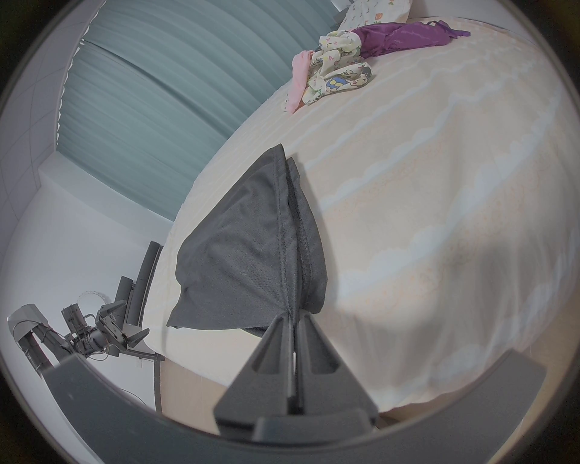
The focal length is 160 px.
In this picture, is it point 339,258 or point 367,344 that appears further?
point 339,258

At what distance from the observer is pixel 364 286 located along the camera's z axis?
3.42 inches

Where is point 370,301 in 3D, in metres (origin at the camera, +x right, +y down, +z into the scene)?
(0.047, 0.040, 0.080)

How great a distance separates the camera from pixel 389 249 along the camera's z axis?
86 mm

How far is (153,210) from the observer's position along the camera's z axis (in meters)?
1.942

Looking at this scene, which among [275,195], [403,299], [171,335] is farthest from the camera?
[171,335]

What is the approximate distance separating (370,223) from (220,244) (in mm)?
165

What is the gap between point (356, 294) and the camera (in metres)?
0.088

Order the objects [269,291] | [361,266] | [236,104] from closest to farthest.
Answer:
[361,266]
[269,291]
[236,104]

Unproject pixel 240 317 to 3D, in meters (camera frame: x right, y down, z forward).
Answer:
(-0.046, 0.080, 0.134)

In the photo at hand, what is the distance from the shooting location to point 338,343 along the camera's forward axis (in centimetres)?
8.2

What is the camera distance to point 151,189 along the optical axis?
1676mm

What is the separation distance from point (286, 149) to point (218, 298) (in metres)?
0.242

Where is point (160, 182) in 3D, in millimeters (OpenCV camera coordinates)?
(-1690, -660, 1640)

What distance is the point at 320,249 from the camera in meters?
0.114

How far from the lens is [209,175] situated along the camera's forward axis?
0.726 metres

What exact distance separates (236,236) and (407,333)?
172mm

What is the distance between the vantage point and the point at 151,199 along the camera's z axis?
1797 mm

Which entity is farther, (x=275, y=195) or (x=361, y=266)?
(x=275, y=195)

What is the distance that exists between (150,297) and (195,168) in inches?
60.77

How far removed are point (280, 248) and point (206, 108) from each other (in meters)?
1.748

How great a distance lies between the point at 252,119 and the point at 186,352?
1050 mm

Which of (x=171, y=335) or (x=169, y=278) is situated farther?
(x=169, y=278)
